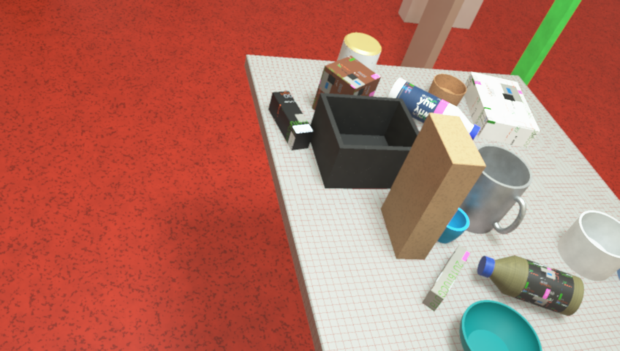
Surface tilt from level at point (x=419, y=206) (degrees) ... 90
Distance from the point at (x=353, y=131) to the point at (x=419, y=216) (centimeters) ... 27.7
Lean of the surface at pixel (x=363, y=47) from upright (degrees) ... 89
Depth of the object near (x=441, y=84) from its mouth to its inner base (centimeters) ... 3.3
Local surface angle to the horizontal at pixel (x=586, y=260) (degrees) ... 89
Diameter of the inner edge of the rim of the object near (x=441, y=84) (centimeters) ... 7.1
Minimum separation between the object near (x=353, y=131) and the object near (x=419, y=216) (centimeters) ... 4.5
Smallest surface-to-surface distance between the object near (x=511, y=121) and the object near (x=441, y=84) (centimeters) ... 1.8
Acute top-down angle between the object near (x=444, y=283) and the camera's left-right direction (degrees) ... 56
